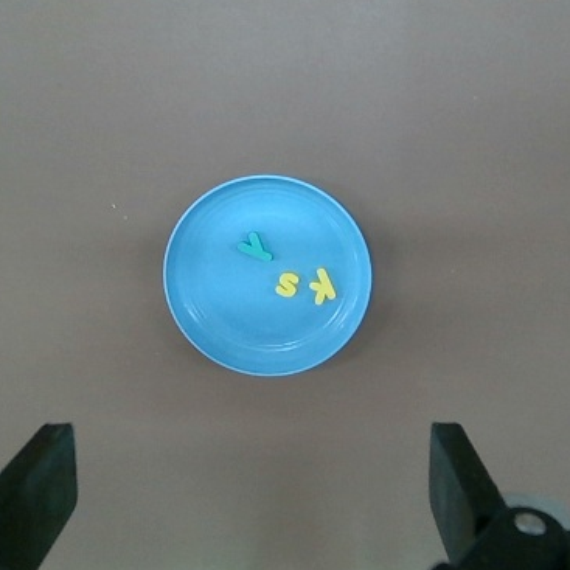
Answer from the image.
The blue plate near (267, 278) is located 43 cm from the end effector's fingertips.
